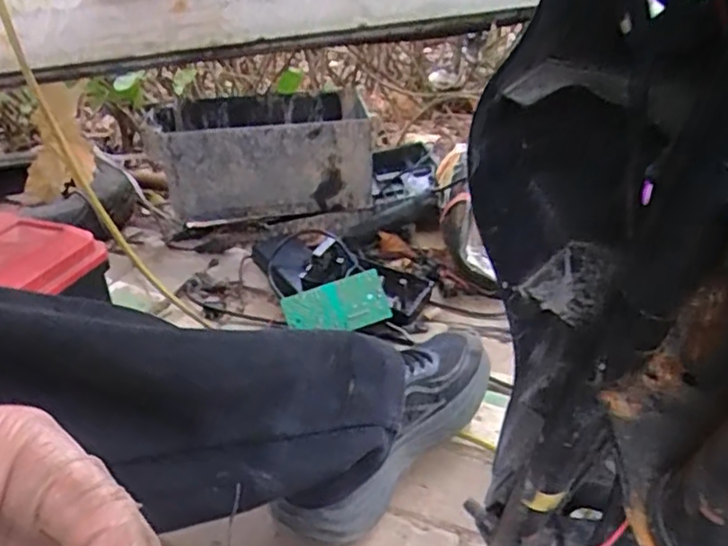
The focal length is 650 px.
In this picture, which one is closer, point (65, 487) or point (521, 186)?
point (65, 487)

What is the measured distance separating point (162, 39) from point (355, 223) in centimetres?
42.8

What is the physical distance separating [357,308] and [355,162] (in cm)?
33.9

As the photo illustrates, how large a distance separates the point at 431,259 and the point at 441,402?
38.8cm

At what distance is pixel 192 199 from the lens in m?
1.032

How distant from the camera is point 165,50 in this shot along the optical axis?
0.786 meters

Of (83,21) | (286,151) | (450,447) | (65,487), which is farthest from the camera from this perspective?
(286,151)

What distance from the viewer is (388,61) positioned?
1777mm

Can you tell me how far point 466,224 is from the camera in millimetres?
908

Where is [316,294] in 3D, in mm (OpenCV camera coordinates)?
(-60, 26, 822)

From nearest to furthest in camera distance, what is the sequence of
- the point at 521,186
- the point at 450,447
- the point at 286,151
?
1. the point at 521,186
2. the point at 450,447
3. the point at 286,151

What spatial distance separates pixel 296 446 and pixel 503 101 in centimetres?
36.8

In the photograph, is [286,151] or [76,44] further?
[286,151]

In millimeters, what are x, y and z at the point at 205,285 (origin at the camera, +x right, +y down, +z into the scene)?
(-237, 18, 978)

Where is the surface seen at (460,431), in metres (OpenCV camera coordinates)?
(0.097, 0.161, 0.663)

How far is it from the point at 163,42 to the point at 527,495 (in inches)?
26.71

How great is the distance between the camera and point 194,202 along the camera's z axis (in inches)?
40.68

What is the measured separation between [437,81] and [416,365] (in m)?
1.216

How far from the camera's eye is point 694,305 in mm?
183

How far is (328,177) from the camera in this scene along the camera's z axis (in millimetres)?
1053

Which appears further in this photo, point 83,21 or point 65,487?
point 83,21

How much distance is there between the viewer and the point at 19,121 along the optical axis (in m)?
1.464

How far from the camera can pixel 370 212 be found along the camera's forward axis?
1.096m
